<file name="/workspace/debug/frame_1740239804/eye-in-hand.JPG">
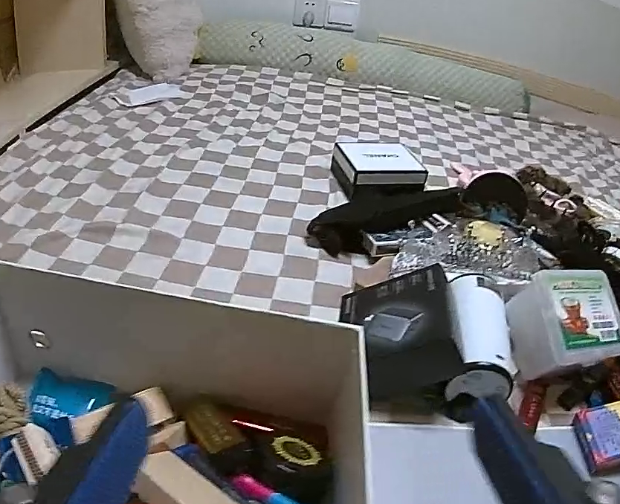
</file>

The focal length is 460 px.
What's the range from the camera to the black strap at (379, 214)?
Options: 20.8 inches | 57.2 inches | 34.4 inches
20.8 inches
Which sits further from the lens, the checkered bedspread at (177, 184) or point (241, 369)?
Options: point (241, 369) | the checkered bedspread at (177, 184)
the checkered bedspread at (177, 184)
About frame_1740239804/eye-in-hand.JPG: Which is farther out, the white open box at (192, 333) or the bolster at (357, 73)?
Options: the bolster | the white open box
the bolster
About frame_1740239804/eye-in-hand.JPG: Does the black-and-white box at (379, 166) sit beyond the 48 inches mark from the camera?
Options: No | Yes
No
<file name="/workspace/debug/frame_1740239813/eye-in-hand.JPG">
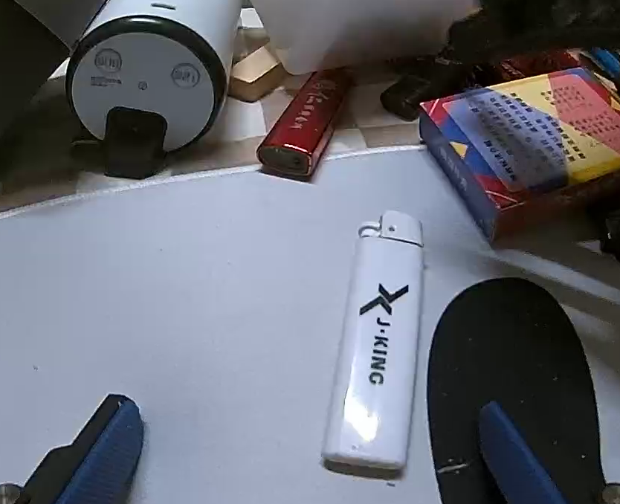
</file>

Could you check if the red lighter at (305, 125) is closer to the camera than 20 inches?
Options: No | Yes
Yes
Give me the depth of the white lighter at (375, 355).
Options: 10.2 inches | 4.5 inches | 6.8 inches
4.5 inches
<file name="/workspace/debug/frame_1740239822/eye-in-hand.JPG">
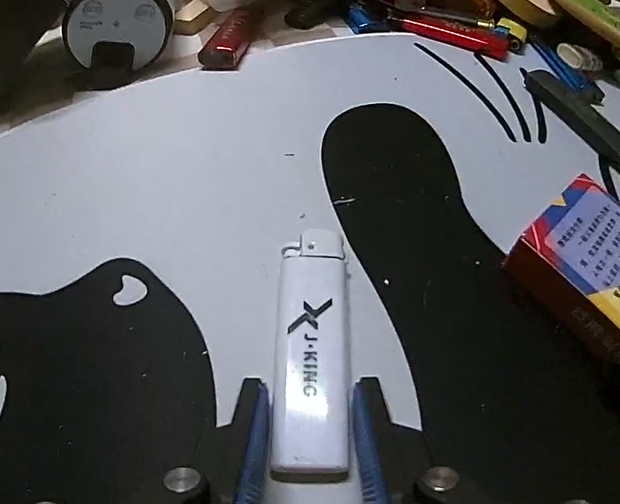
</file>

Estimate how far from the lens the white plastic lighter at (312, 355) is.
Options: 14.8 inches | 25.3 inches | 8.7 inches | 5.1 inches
5.1 inches
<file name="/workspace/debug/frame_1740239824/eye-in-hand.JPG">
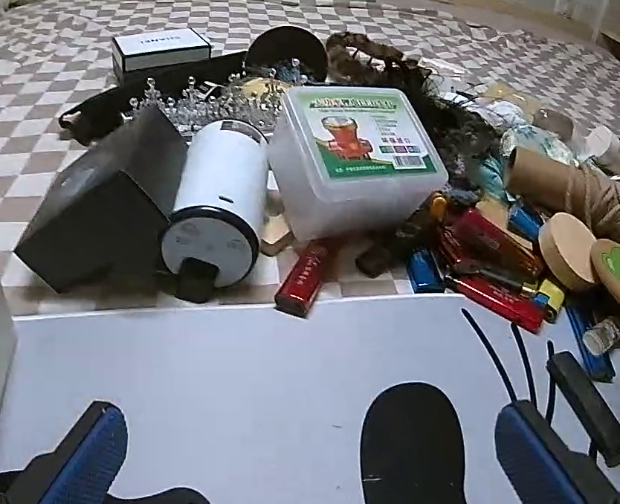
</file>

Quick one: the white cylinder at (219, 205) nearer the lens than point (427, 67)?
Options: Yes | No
Yes
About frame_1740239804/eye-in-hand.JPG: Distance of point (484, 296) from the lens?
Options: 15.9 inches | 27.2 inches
15.9 inches
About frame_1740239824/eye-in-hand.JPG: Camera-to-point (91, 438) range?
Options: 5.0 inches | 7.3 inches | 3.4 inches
3.4 inches
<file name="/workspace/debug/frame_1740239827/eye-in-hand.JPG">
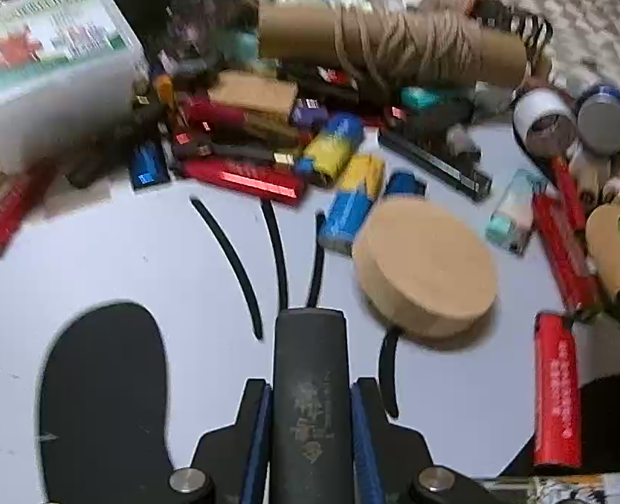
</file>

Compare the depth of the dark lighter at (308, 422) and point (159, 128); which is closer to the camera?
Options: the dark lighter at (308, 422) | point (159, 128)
the dark lighter at (308, 422)
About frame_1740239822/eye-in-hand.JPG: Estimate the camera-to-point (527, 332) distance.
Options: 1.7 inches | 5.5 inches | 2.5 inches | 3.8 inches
5.5 inches
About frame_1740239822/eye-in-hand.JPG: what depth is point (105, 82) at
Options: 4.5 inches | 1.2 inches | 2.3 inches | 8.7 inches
8.7 inches
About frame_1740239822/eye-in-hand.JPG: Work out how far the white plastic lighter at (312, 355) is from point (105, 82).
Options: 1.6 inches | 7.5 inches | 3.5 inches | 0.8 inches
7.5 inches
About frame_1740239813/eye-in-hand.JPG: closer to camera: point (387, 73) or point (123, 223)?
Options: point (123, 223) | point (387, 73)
point (123, 223)
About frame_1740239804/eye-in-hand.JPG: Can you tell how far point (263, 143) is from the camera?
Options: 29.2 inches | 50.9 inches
29.2 inches
